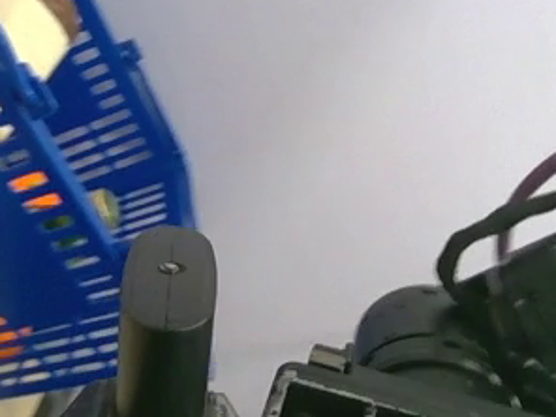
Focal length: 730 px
Query: Which sits further from the lens, pixel (x=230, y=81) or pixel (x=528, y=365)? Reply in plain English.
Result: The farther one is pixel (x=230, y=81).
Query: Tell me how far it is between pixel (x=401, y=273) and pixel (x=461, y=183). [cm] Reply in plain English.
Result: Looks like 10.9 cm.
Query: I need to know if pixel (x=179, y=30) is closer than 40 cm to the camera. Yes or no?
Result: no
Query: Which has the larger depth value, pixel (x=483, y=83) or pixel (x=190, y=335)? Reply in plain English.
Result: Pixel (x=483, y=83), by depth.
Query: Looking at this photo, what's the depth of pixel (x=461, y=183), in cm? Reply in plain English.
Result: It's about 74.8 cm away.
